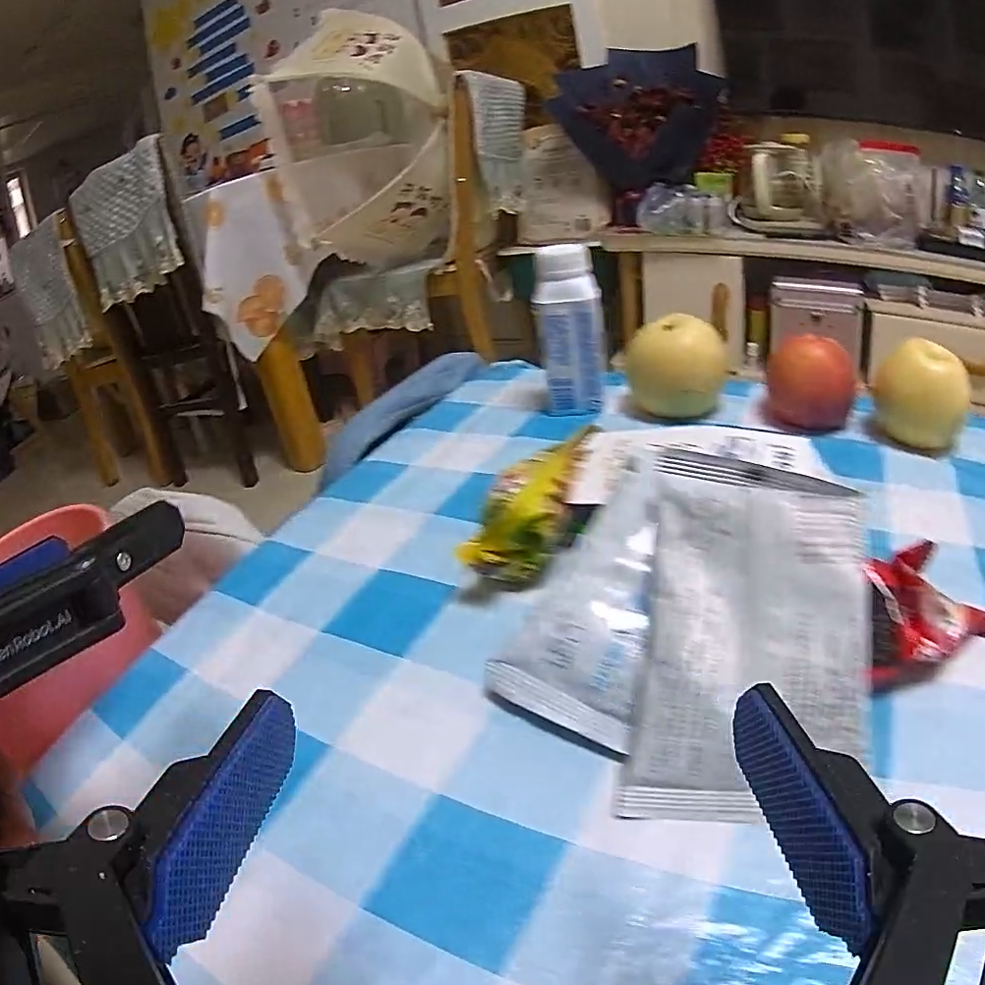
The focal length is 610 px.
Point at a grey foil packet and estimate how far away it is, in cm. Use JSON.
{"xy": [751, 630], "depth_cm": 21.2}
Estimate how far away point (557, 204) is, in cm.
146.3
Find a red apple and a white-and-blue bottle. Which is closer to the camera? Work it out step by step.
Red apple: at (809, 382), depth ≈ 39.2 cm
White-and-blue bottle: at (569, 334), depth ≈ 44.8 cm
Depths: 39.2 < 44.8
Closer: red apple
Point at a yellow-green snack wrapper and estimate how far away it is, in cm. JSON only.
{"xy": [531, 516], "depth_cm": 28.9}
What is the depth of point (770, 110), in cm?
117.9
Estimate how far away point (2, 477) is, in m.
2.215
